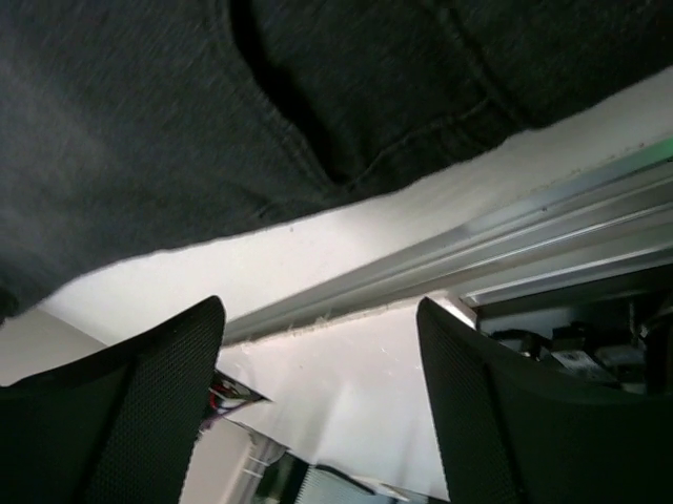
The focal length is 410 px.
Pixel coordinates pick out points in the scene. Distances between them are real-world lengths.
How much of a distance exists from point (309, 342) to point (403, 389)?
0.286 feet

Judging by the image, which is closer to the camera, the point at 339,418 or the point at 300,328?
the point at 300,328

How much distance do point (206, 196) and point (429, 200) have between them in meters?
0.111

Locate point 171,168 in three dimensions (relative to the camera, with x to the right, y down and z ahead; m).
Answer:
(-0.081, -0.045, 0.194)

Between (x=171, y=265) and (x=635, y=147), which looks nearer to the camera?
(x=635, y=147)

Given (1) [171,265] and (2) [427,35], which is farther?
(1) [171,265]

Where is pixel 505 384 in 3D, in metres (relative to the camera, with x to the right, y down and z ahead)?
(0.030, 0.023, 0.074)

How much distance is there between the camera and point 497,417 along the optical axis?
0.251 feet

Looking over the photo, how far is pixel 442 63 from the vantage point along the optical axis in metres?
0.100

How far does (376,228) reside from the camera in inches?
7.64

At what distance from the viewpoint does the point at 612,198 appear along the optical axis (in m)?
0.142

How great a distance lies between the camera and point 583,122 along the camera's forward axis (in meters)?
0.118

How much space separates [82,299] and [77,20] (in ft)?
1.569

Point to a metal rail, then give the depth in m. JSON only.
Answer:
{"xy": [505, 247], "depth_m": 0.181}

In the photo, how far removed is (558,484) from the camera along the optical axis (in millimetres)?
60

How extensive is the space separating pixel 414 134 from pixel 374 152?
0.016 metres

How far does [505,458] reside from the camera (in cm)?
7.3

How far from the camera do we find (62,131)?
20.6cm
